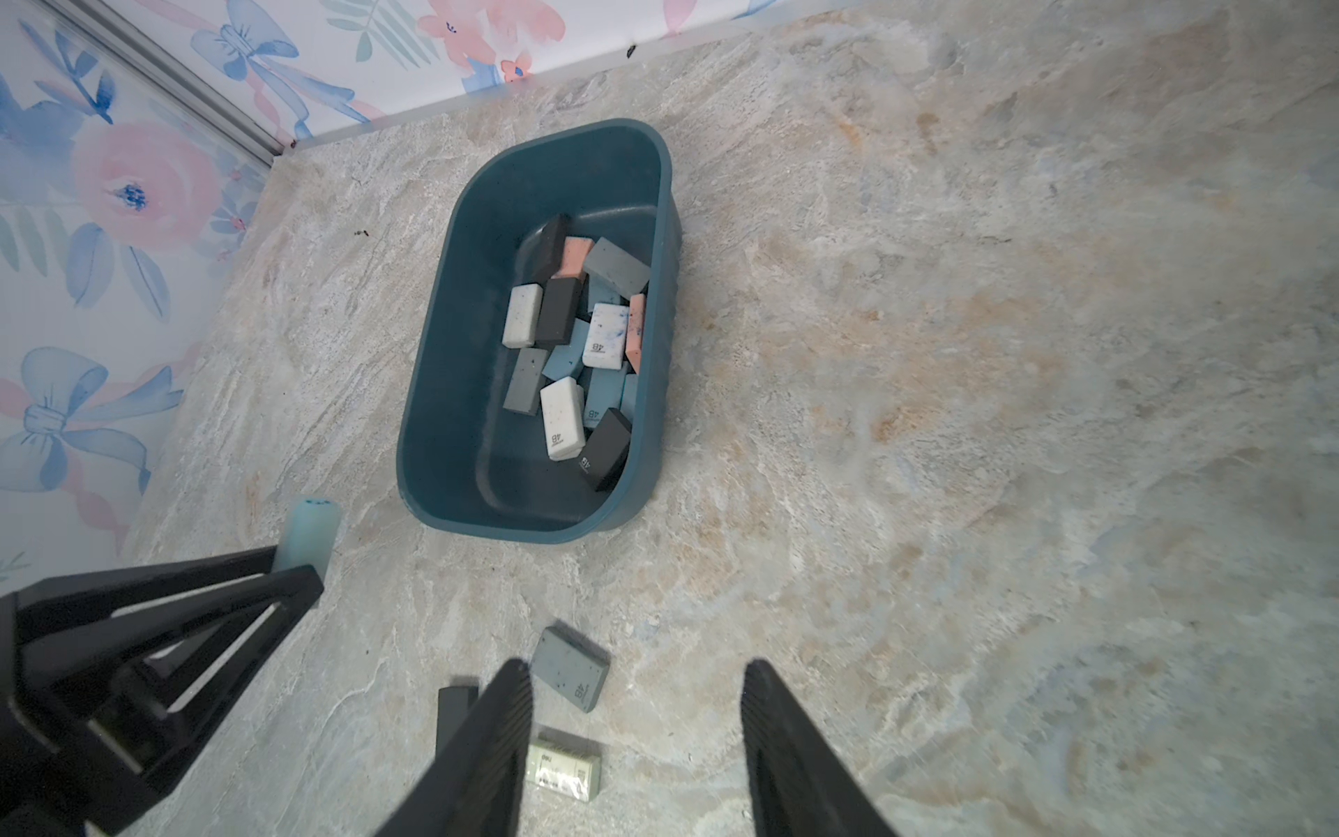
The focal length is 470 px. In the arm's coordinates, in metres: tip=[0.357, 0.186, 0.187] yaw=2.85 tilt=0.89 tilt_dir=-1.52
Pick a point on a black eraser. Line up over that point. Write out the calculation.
Black eraser: pixel (602, 457)
Spot straight below the gripper: (765, 639)
Offset right in the image ≈ -0.087 m
Offset up in the image ≈ 0.094 m
Image right, in the arm's axes = (cos(yaw), sin(yaw)) = (cos(2.85), sin(2.85)) = (-0.958, 0.287)
Image up, in the arm's axes = (-sin(yaw), cos(yaw)) = (-0.287, -0.958)
Move = offset right × image right + offset up × image up = -0.087 × (-0.958, 0.287) + 0.094 × (-0.287, -0.958) = (0.056, -0.115) m
Target = tip + move = (0.357, 0.186) + (0.056, -0.115) = (0.413, 0.071) m
Distance to move = √(0.056² + (-0.115)²) = 0.128 m
Lined up before the move (within 0.02 m)? 0.128 ≥ 0.02, so no
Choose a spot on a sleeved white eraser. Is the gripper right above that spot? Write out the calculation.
Sleeved white eraser: pixel (607, 335)
Spot straight below the gripper: (765, 639)
Offset right in the image ≈ -0.083 m
Offset up in the image ≈ 0.168 m
Image right, in the arm's axes = (cos(yaw), sin(yaw)) = (cos(2.85), sin(2.85)) = (-0.958, 0.287)
Image up, in the arm's axes = (-sin(yaw), cos(yaw)) = (-0.287, -0.958)
Move = offset right × image right + offset up × image up = -0.083 × (-0.958, 0.287) + 0.168 × (-0.287, -0.958) = (0.031, -0.185) m
Target = tip + move = (0.357, 0.186) + (0.031, -0.185) = (0.388, 0.001) m
Distance to move = √(0.031² + (-0.185)²) = 0.188 m
Lined up (within 0.02 m)? 0.188 ≥ 0.02, so no
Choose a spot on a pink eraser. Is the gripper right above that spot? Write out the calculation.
Pink eraser: pixel (579, 245)
Spot straight below the gripper: (765, 639)
Offset right in the image ≈ -0.111 m
Offset up in the image ≈ 0.247 m
Image right, in the arm's axes = (cos(yaw), sin(yaw)) = (cos(2.85), sin(2.85)) = (-0.958, 0.287)
Image up, in the arm's axes = (-sin(yaw), cos(yaw)) = (-0.287, -0.958)
Move = offset right × image right + offset up × image up = -0.111 × (-0.958, 0.287) + 0.247 × (-0.287, -0.958) = (0.035, -0.268) m
Target = tip + move = (0.357, 0.186) + (0.035, -0.268) = (0.392, -0.082) m
Distance to move = √(0.035² + (-0.268)²) = 0.270 m
Lined up (within 0.02 m)? 0.270 ≥ 0.02, so no
